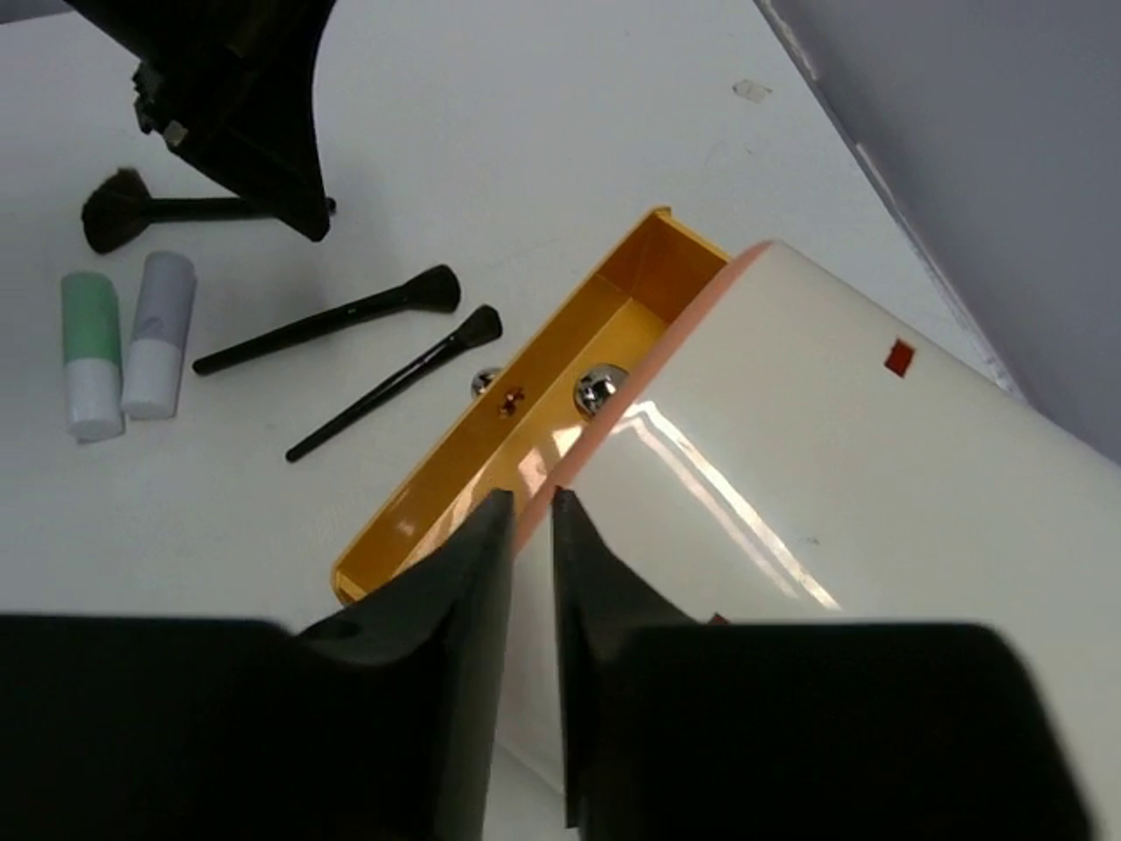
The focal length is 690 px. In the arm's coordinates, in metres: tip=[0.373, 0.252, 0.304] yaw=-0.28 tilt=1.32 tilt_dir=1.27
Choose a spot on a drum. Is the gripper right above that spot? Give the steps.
Drum: at (824, 473)
Going straight down, the gripper lands at: (529, 559)
Gap right in the image ≈ 0.082 m
Gap up in the image ≈ 0.023 m
Image right, in the arm's axes = (cos(yaw), sin(yaw)) = (cos(-0.28), sin(-0.28)) = (0.961, -0.276)
Image up, in the arm's axes = (-sin(yaw), cos(yaw)) = (0.276, 0.961)
Move = gap right × image right + gap up × image up = 0.082 × (0.961, -0.276) + 0.023 × (0.276, 0.961) = (0.085, -0.001) m
New position = tip + move = (0.373, 0.252) + (0.085, -0.001) = (0.458, 0.251) m
Length of the move = √(0.085² + (-0.001)²) = 0.085 m
Lined up (within 0.02 m)? 0.085 ≥ 0.02, so no
